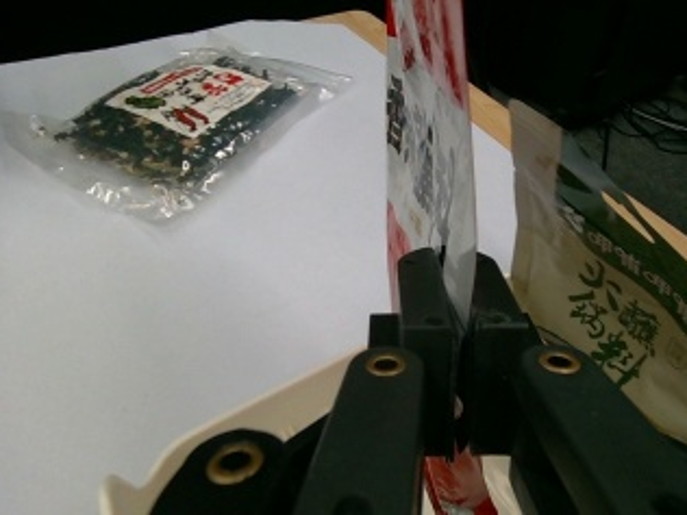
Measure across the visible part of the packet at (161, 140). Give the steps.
Actual size ≈ 29.3 cm
Opposite edges: (57, 176), (347, 76)
Size in pixels = √((347 - 57)² + (176 - 76)²) = 307 px
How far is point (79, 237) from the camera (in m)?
0.35
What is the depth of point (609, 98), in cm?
166.9
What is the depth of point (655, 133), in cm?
171.0
